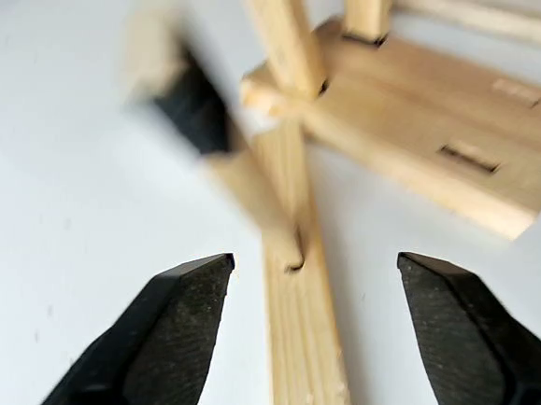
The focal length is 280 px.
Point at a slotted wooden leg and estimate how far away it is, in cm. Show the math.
Pixel: (295, 64)
Edges: (267, 53), (315, 38)
Size in pixels = sqrt((315 - 267)**2 + (53 - 38)**2) = 50 px
True size ~ 3.4 cm
Depth = focal length * true size / size in pixels = 280 * 3.4 / 50 = 19.0 cm
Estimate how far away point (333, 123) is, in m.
0.21
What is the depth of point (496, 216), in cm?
17.8
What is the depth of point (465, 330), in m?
0.06
